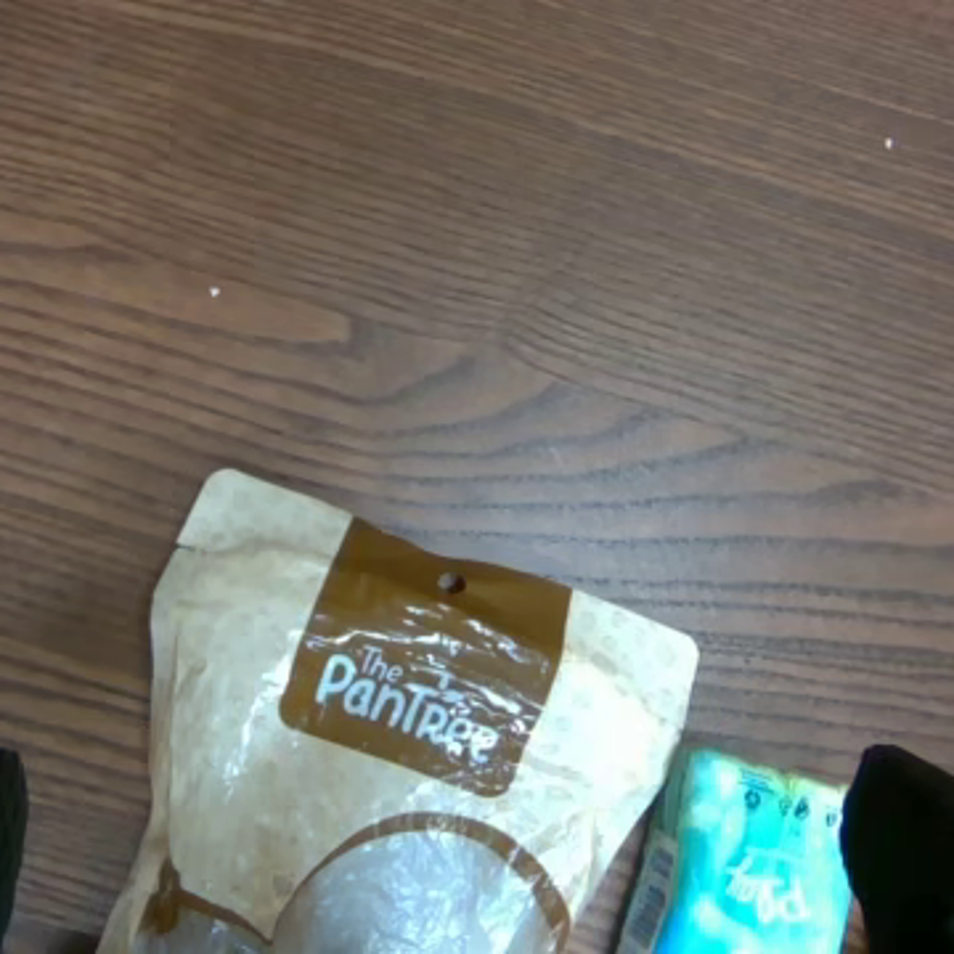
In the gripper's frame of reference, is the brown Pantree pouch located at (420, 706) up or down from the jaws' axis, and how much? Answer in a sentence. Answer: You'd move 3.3 inches down.
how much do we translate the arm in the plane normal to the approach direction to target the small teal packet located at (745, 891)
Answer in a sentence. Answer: Translate 3.4 inches right and 5.1 inches down.
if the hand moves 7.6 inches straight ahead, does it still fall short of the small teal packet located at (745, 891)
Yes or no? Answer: no
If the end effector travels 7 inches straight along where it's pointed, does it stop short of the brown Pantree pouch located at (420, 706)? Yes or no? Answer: no
